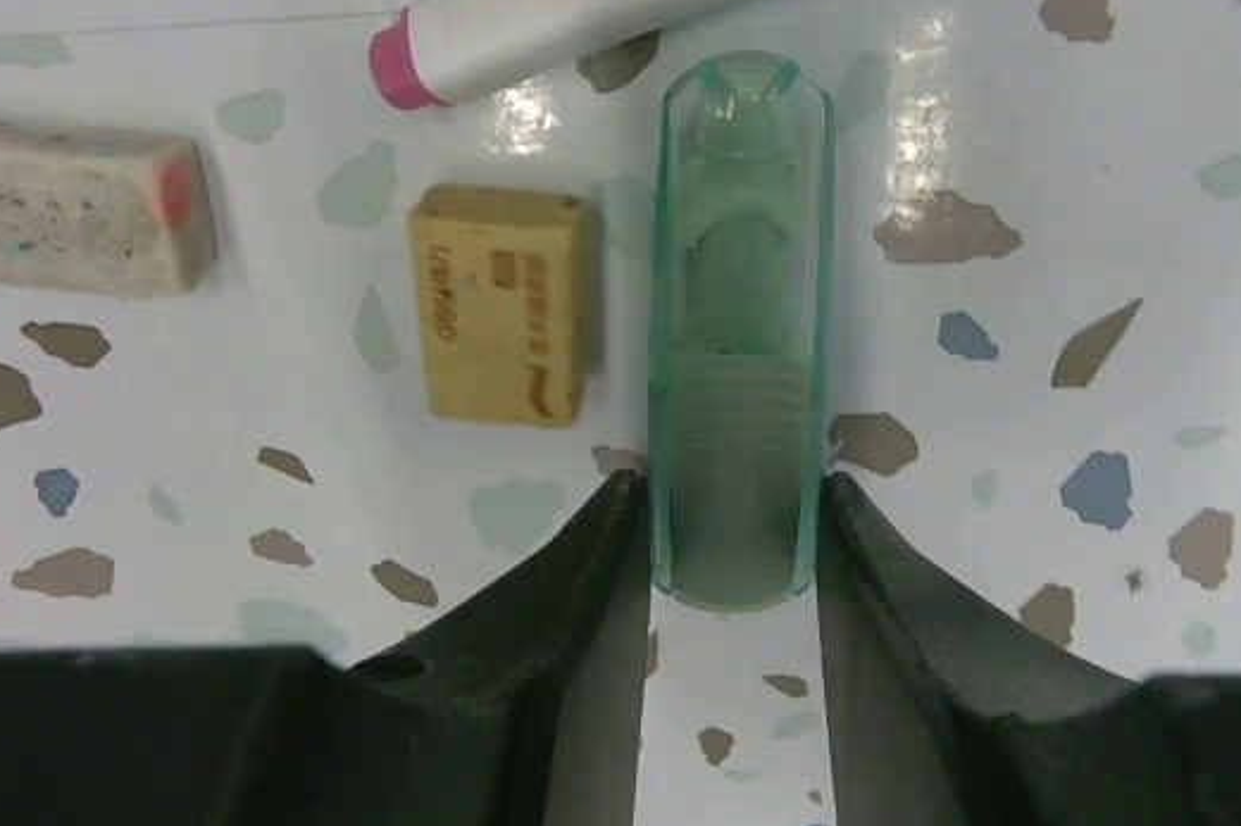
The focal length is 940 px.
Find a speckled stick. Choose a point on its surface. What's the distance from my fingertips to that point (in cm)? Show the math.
Where the fingertips would meet: pixel (734, 482), depth ~ 14.9 cm
Speckled stick: pixel (86, 210), depth ~ 12.0 cm
Forward = object depth - fingertip depth = 12.0 - 14.9 = -2.9 cm
Right of the fingertips ~ -8.3 cm
Down from the fingertips ~ -3.8 cm
Straight-line distance = sqrt(forward**2 + right**2 + down**2) = sqrt((-2.9)**2 + (-8.3)**2 + (-3.8)**2) = 9.6 cm
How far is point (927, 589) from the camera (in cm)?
9.3
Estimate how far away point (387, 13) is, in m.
0.118
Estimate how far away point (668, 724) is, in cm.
19.9
